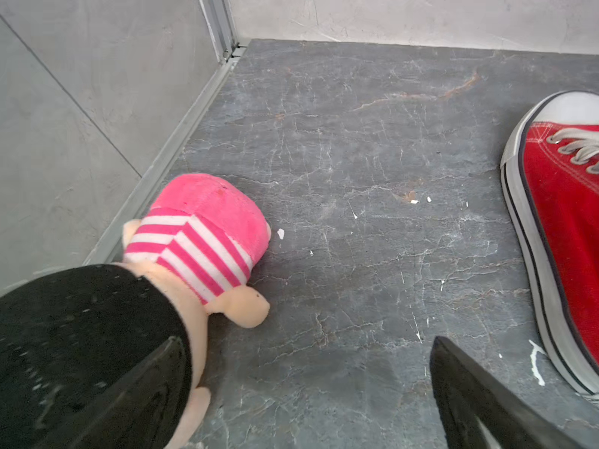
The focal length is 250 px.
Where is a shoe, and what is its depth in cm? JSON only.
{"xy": [581, 181], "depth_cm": 18.1}
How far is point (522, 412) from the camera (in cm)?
6.1
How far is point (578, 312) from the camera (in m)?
0.156
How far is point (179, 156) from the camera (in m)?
0.295
